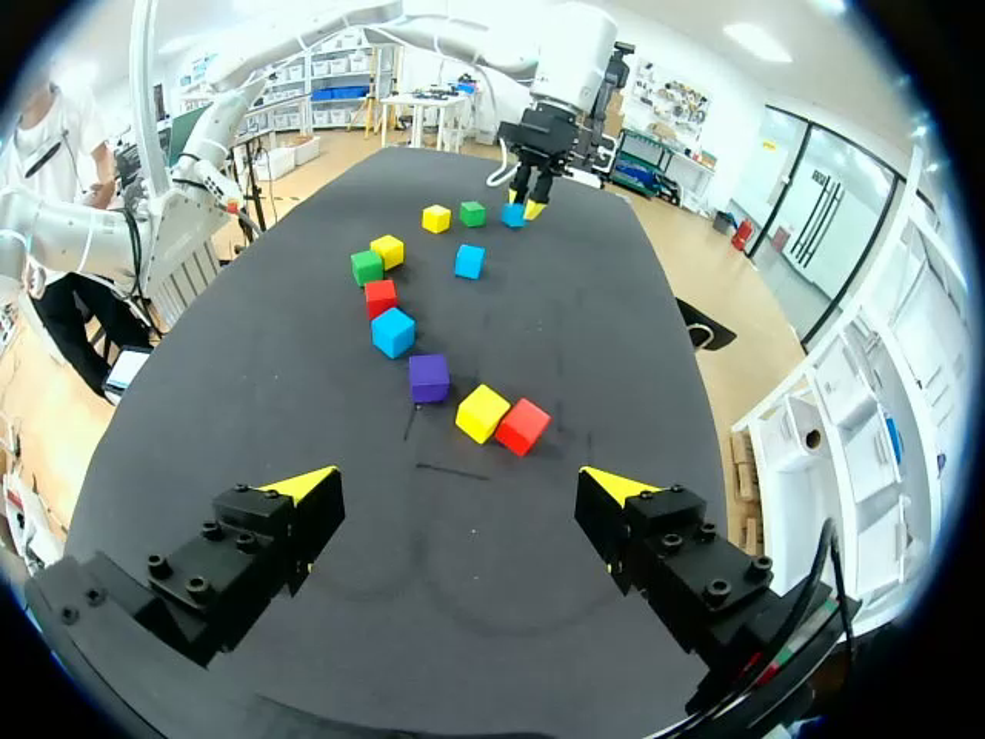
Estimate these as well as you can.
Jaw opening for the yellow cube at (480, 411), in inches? Approx. 1.2 in
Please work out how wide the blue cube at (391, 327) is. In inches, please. Approx. 1.6 in
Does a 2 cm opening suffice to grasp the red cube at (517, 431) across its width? No
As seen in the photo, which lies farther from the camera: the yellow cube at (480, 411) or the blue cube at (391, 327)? The blue cube
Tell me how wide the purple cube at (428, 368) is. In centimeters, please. Approx. 3.1 cm
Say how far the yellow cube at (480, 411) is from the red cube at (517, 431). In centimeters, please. Approx. 3.2 cm
